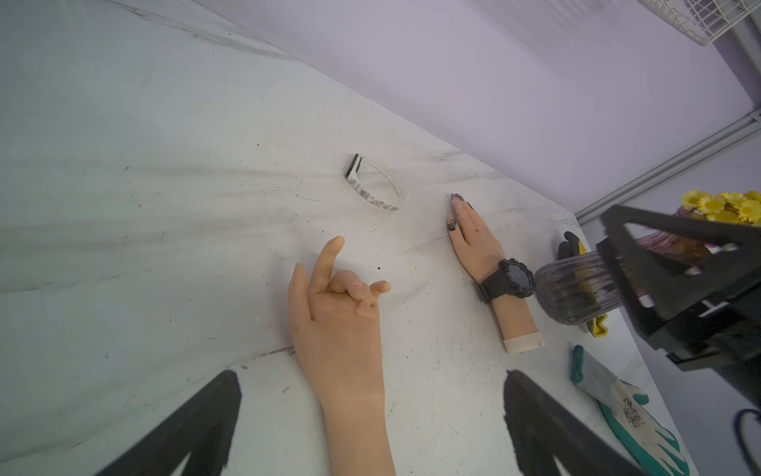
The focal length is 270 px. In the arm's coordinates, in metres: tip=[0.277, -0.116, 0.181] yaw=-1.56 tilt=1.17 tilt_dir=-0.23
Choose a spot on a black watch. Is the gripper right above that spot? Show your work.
Black watch: at (511, 280)
Spot straight below the gripper: (274, 420)
Offset right in the image ~ 0.263 m
Offset up in the image ~ 0.150 m
Image right, in the arm's axes = (cos(yaw), sin(yaw)) = (cos(-1.56), sin(-1.56)) = (0.011, -1.000)
Image up, in the arm's axes = (-sin(yaw), cos(yaw)) = (1.000, 0.011)
Move = offset right * image right + offset up * image up = 0.263 * (0.011, -1.000) + 0.150 * (1.000, 0.011) = (0.153, -0.261) m
New position = tip + move = (0.277, -0.116) + (0.153, -0.261) = (0.430, -0.377) m
Distance to move = sqrt(0.153**2 + (-0.261)**2) = 0.303 m
Lined up (within 0.02 m)? 0.303 >= 0.02, so no
